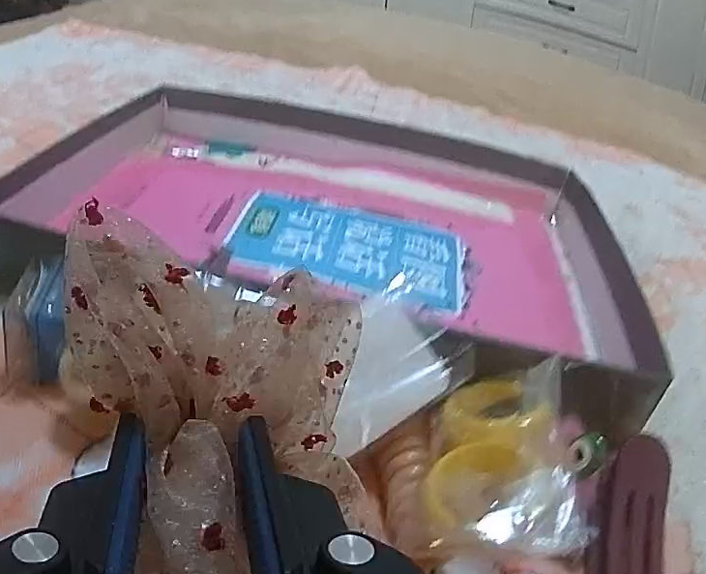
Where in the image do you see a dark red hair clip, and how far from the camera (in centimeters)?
(632, 543), 17.1 centimeters

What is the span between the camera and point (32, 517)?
0.141 m

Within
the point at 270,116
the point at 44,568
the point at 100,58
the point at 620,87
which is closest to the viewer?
the point at 44,568

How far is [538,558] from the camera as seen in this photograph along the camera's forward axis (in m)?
0.170

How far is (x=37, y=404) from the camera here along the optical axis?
0.178 metres

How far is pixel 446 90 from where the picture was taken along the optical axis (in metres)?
0.714

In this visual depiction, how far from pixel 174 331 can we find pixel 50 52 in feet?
2.110

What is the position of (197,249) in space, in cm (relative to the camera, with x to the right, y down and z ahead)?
(-7.7, -1.9, 28.8)

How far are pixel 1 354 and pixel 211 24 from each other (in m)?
0.862

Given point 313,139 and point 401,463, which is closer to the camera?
point 401,463

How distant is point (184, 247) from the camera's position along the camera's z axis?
285 mm

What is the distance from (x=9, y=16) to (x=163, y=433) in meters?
1.826

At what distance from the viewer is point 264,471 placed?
0.311 ft

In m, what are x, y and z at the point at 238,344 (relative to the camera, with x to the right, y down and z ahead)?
(-0.024, 0.012, 0.122)

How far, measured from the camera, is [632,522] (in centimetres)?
17.8

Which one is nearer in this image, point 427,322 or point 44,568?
point 44,568

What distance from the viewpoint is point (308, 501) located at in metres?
0.091

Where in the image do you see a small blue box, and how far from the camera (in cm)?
(45, 318), 17.6 cm

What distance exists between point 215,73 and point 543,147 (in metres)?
0.345
